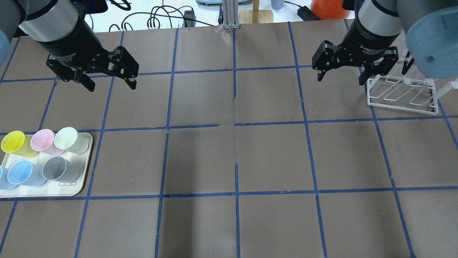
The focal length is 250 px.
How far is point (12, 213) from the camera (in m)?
0.80
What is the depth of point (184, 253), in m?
0.72
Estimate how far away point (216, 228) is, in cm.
74.5
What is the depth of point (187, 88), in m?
0.96
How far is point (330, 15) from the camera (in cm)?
110.6
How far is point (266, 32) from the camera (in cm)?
104.8
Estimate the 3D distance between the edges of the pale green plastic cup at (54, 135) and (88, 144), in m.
0.10
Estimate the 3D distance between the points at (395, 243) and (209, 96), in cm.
74.2
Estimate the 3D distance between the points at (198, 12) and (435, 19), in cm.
114.0
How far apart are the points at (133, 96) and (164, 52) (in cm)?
23.0
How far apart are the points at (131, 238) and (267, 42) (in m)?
0.87
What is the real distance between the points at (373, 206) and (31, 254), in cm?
102.9
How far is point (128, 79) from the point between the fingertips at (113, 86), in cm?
5.9
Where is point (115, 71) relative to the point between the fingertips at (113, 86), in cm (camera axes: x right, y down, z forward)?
3.4, -1.6, -6.8
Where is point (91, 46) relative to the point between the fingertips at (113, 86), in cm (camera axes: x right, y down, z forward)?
2.4, -4.2, -12.9
